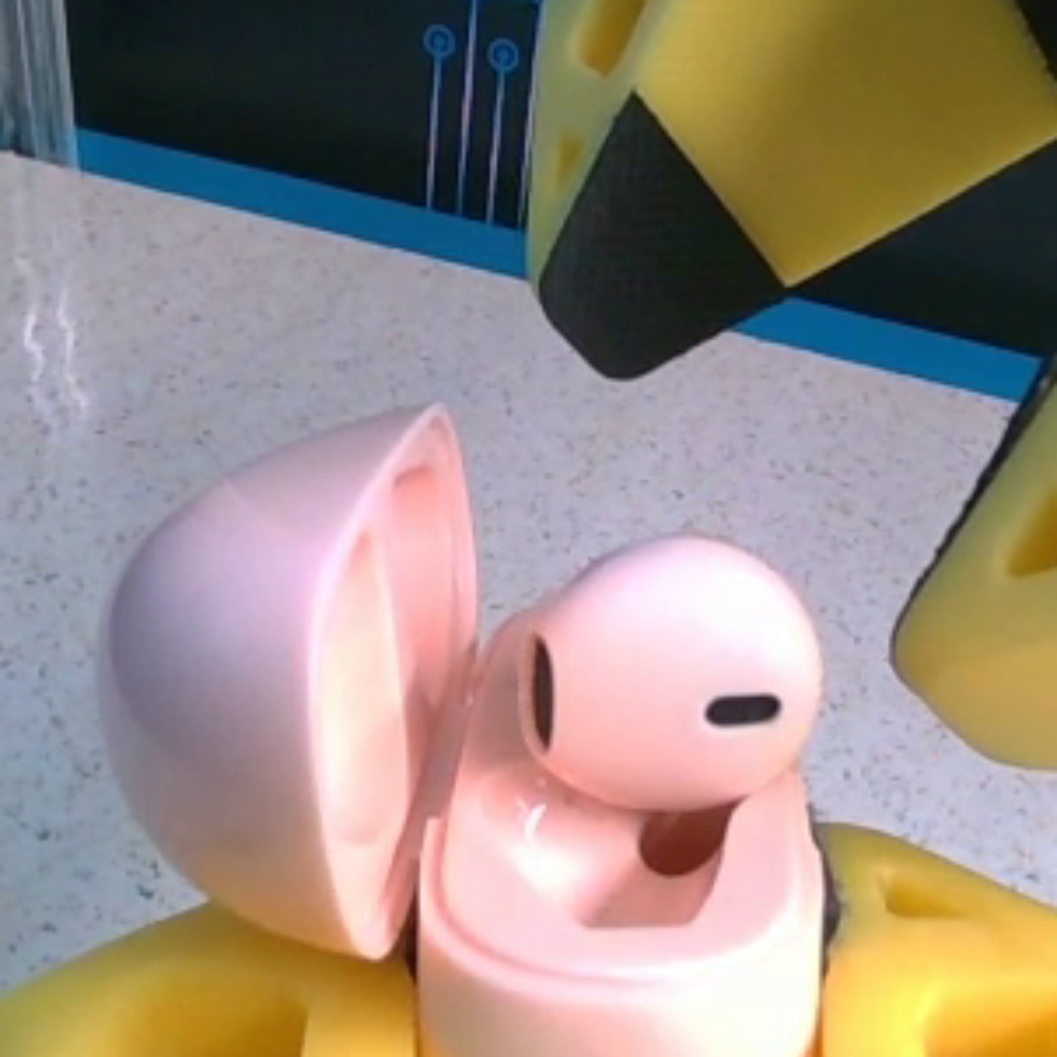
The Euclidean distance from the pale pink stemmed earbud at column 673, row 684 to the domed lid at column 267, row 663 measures 2.0 centimeters.
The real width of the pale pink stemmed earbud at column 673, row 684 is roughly 1.5 centimeters.
